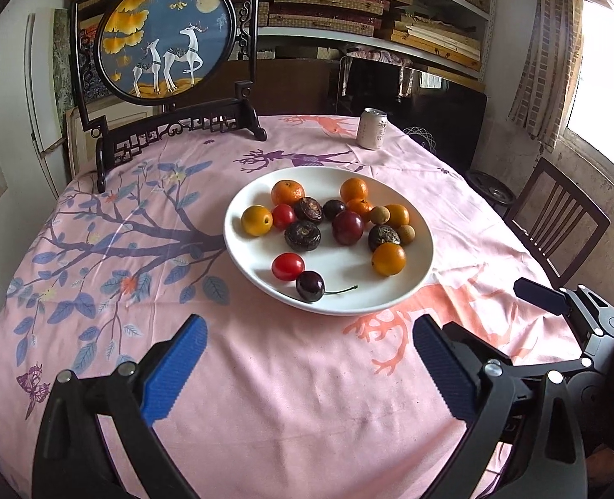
- proximity winner the spot at pixel 464,394 vs the spot at pixel 226,72: spot at pixel 464,394
- proximity winner the spot at pixel 299,162 vs the spot at pixel 345,91: spot at pixel 299,162
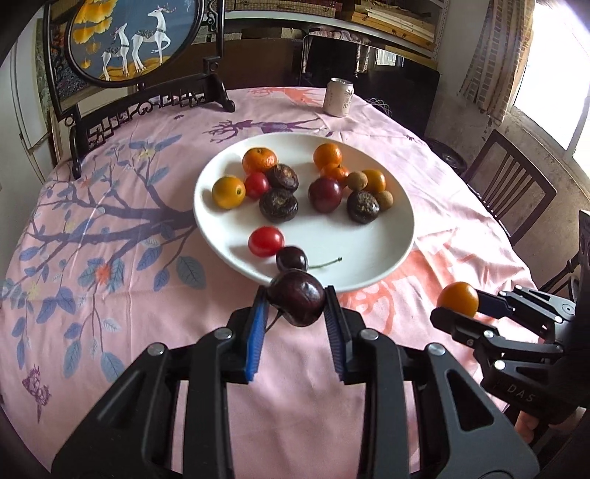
- proximity winner the spot at pixel 447,88 vs the spot at pixel 328,378: spot at pixel 328,378
- proximity winner the spot at pixel 236,210 vs the spot at pixel 462,194: spot at pixel 236,210
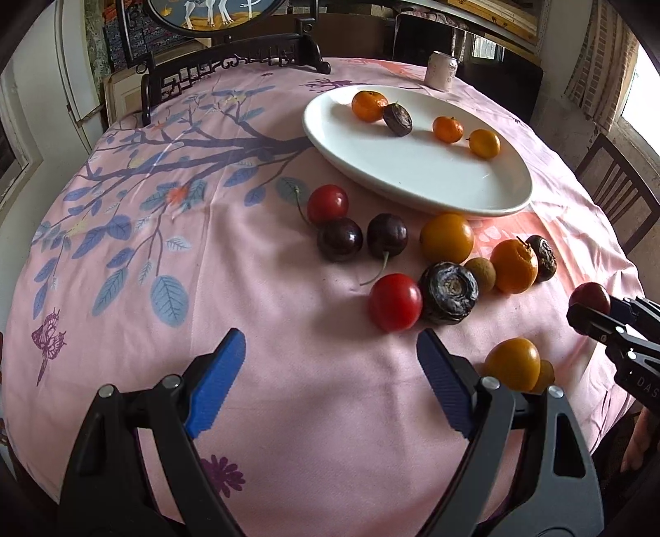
- proximity winner the spot at pixel 408,222 vs the spot at pixel 411,59: spot at pixel 408,222
- proximity winner the spot at pixel 320,184 vs the spot at pixel 351,84: spot at pixel 320,184
